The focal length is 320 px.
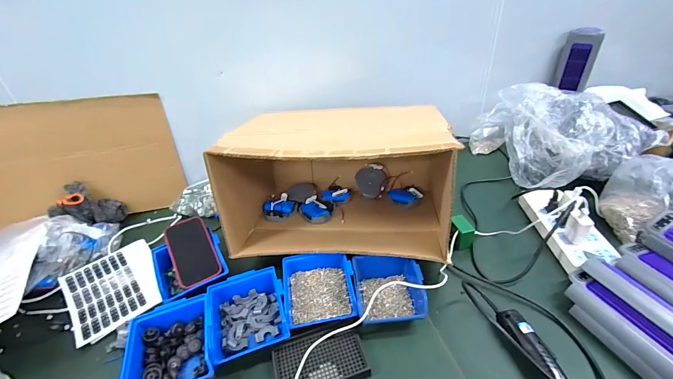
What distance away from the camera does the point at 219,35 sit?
3.078 ft

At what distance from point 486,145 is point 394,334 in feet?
2.300

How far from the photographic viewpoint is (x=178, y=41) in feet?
2.954

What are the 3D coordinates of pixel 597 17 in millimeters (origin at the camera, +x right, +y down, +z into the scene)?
(1211, -799, 1421)

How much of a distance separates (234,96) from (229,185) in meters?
0.517

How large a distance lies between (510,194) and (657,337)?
40.7cm

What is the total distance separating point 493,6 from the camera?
2.638 ft

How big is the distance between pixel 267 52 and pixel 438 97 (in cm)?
54.9

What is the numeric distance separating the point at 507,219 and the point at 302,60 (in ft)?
2.453

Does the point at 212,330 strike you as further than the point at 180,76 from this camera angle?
No

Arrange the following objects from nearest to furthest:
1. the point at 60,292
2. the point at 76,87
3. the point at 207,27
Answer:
1. the point at 60,292
2. the point at 76,87
3. the point at 207,27

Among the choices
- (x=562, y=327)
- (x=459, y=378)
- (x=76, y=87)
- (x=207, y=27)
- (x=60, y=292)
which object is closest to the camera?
(x=459, y=378)

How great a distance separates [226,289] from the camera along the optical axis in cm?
56.3

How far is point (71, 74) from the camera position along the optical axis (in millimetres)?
765

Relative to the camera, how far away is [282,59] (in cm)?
99.5

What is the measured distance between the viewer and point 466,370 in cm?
47.1

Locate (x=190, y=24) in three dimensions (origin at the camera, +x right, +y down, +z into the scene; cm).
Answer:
(-41.0, -46.7, 89.2)

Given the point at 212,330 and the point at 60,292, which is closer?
the point at 212,330

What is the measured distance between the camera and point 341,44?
979mm

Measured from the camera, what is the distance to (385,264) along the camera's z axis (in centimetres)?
60.2

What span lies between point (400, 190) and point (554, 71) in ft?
2.221

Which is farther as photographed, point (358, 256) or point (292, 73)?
point (292, 73)

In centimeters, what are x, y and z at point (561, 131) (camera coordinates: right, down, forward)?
(51.2, -13.2, 70.4)
